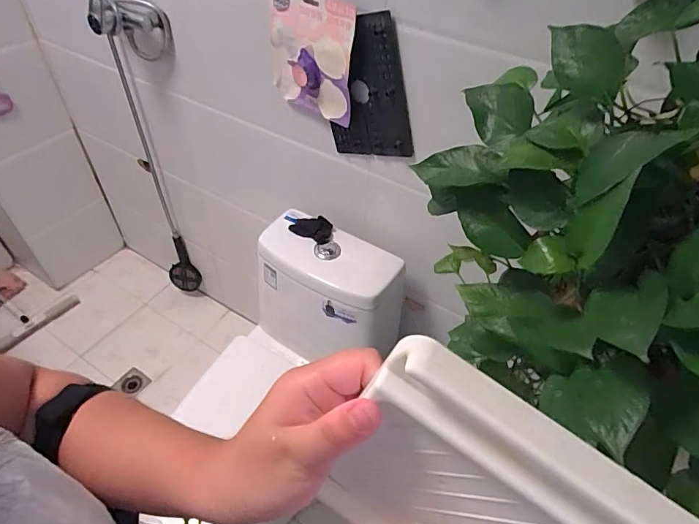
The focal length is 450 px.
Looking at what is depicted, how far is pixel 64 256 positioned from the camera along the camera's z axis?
1.945m

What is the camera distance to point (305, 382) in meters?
0.248

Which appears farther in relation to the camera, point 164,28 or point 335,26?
point 164,28

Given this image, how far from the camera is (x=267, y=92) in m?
1.042

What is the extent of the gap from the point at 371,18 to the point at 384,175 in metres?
0.315

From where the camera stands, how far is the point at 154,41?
1.123 metres

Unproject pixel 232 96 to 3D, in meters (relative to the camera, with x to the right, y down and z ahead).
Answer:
(-0.296, -0.413, 1.138)

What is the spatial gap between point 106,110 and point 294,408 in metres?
1.588

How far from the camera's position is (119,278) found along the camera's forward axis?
200.9 centimetres

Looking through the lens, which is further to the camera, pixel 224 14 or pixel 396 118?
pixel 224 14

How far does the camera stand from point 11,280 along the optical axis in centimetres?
195.7

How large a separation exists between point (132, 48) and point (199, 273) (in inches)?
35.33

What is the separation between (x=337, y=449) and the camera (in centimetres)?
22.0

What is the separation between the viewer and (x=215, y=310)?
1874 mm

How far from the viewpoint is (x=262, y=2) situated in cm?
90.3

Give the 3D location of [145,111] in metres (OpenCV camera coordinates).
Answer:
(-0.618, -0.453, 1.367)

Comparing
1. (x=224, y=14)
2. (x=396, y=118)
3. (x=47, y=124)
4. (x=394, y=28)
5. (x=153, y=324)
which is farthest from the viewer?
(x=153, y=324)

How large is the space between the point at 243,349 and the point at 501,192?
3.025 ft

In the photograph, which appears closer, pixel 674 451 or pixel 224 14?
pixel 674 451

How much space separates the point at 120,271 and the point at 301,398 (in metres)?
2.042

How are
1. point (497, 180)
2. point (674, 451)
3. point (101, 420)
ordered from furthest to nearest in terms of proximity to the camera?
point (497, 180)
point (674, 451)
point (101, 420)

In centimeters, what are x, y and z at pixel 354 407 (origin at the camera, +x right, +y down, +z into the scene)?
(0.2, 6.9, 21.1)

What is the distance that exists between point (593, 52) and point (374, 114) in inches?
22.70
